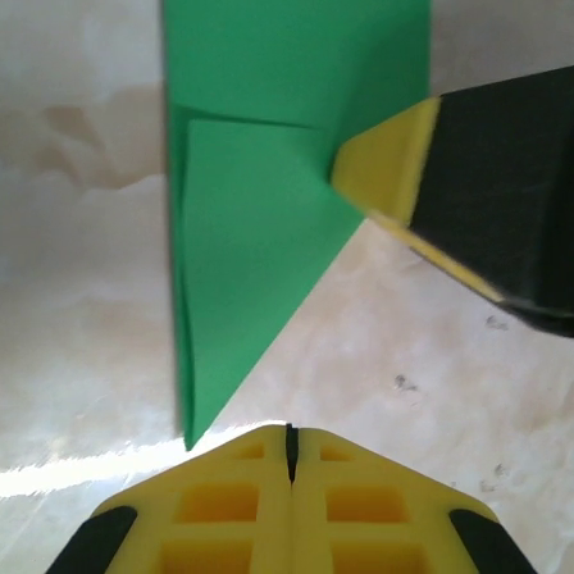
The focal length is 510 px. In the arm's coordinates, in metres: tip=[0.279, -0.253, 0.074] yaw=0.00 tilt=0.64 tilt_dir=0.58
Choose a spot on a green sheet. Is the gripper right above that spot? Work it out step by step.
Green sheet: at (290, 49)
Spot straight below the gripper: (180, 365)
Offset right in the picture: about 0.035 m
Offset up in the picture: about 0.093 m
Picture right, in the arm's axes = (cos(yaw), sin(yaw)) = (cos(0.00), sin(0.00)) = (1.000, 0.000)
Picture up, in the arm's axes = (-sin(yaw), cos(yaw)) = (0.000, 1.000)
Move = offset right * picture right + offset up * picture up = 0.035 * (1.000, 0.000) + 0.093 * (0.000, 1.000) = (0.035, 0.093) m
Goal = tip + move = (0.279, -0.253) + (0.035, 0.093) = (0.314, -0.160) m
Distance to move = sqrt(0.035^2 + 0.093^2) = 0.099 m
Lined up (within 0.02 m)? 0.099 >= 0.02, so no
